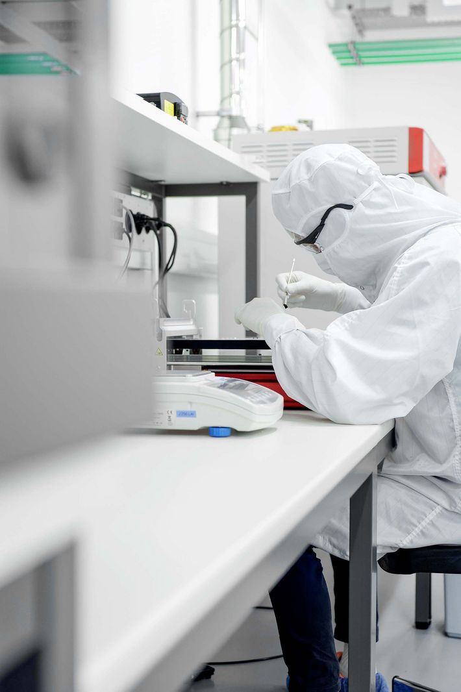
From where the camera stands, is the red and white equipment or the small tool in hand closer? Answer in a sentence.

The small tool in hand is closer to the camera.

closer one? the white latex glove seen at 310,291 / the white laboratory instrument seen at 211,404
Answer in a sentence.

I'd say the white laboratory instrument.

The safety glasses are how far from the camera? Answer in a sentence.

I'd say 243 cm.

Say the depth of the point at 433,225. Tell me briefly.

Roughly 231 cm.

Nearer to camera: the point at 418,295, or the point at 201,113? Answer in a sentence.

The point at 418,295 is closest.

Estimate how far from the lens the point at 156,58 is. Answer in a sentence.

It's 337 cm away.

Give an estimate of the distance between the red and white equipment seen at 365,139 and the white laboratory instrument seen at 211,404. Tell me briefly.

Best guess: 158 cm.

